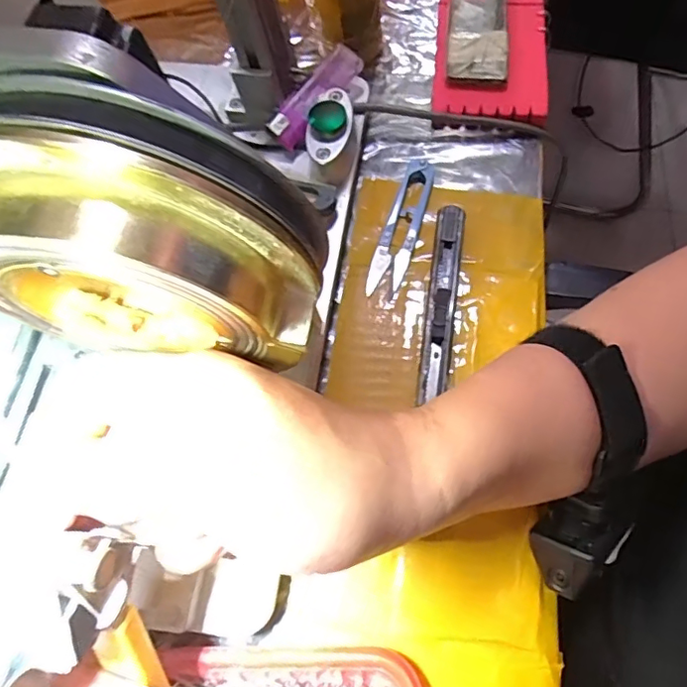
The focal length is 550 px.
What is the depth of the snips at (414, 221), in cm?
36.4
